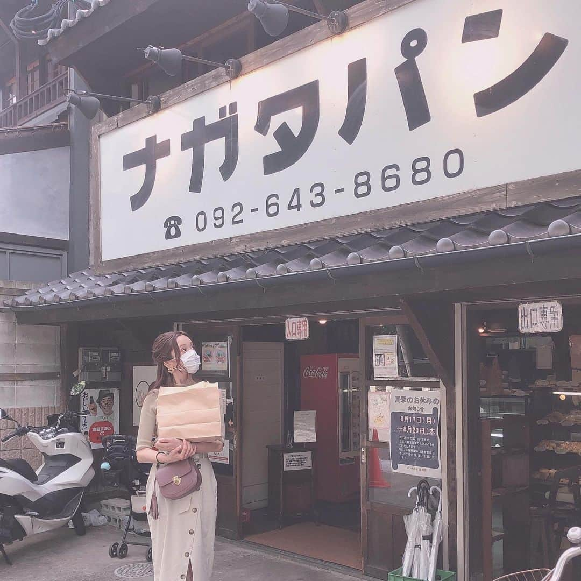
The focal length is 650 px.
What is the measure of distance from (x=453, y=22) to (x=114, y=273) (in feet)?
17.1

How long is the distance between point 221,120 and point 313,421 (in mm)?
4259

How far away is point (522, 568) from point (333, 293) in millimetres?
3497

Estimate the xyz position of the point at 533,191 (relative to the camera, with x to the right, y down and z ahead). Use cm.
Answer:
(177, -72, 473)

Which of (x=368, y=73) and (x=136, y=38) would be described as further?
(x=136, y=38)

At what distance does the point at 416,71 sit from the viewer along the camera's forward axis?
550cm

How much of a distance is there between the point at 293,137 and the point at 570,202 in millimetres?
2850

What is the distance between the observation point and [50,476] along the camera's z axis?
7.82 metres

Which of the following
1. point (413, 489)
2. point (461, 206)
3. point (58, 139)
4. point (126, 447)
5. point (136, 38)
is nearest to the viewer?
point (461, 206)

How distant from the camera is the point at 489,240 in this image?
401cm

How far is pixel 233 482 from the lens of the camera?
8.02m

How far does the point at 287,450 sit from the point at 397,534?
2739mm

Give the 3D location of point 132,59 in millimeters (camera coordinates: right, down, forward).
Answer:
(-2441, -3559, 10000)

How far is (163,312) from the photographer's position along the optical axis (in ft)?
23.2

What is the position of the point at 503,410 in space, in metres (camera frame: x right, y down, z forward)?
(2.53, 1.43, 7.73)

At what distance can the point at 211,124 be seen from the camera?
290 inches

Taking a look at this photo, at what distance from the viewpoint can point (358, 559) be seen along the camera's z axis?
7.15 m

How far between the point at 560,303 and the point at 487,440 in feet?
4.89

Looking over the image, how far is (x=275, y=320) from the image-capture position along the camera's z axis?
764 cm

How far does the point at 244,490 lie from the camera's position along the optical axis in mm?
8977

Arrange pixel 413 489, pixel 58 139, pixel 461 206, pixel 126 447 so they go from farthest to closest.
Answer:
pixel 58 139, pixel 126 447, pixel 413 489, pixel 461 206

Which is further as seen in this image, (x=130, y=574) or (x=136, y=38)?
(x=136, y=38)

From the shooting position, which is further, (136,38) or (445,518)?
(136,38)
